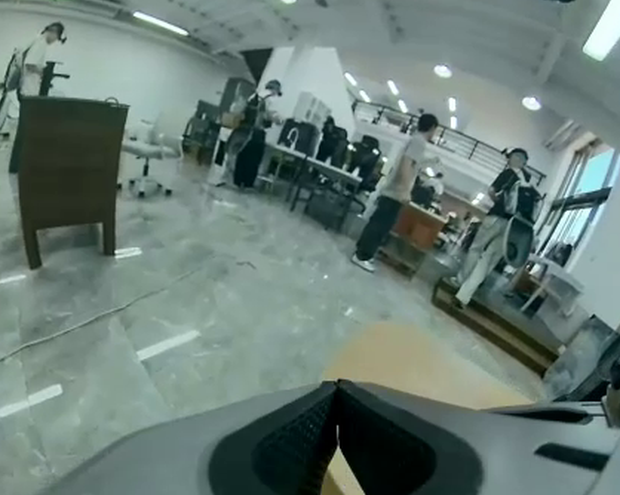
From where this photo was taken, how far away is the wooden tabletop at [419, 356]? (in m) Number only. 0.43
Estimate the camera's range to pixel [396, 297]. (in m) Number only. 1.78
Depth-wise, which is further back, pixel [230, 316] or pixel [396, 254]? pixel [396, 254]
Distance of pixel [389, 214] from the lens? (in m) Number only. 2.03
